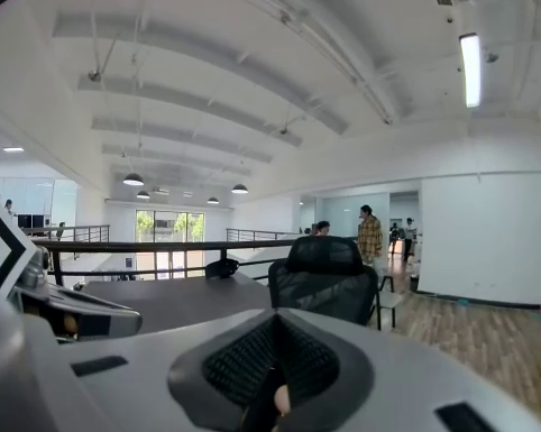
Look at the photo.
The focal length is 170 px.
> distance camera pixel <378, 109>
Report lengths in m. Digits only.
2.51
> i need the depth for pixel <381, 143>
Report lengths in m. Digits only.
3.03
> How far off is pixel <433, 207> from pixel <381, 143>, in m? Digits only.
1.68
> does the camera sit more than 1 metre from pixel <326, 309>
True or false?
false
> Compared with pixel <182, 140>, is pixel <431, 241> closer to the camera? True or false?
true
